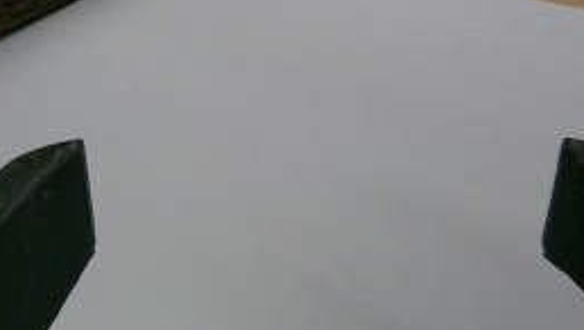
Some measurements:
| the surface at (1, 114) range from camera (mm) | 339 |
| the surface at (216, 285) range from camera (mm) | 232 |
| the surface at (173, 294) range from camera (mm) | 230 |
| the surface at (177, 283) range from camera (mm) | 234 |
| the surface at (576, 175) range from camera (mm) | 87 |
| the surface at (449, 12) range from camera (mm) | 397 |
